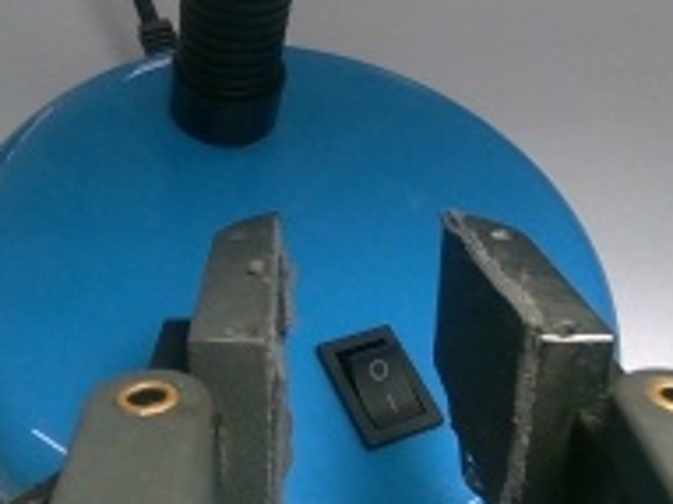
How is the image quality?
The image is low-resolution and a bit soft, but lit well enough to make out the main objects.
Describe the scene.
Two dark gripper jaws are open above a glossy, rounded blue base on a pale grey surface. A black rocker switch marked with a circle and a line is set into the base between the jaws. A black ribbed neck rises from the base near the top, with a black cable beside it.
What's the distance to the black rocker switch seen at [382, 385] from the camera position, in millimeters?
Roughly 130 millimetres from the viewpoint.
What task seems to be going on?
The gripper seems to be approaching the rocker switch on the blue base, perhaps to press it.
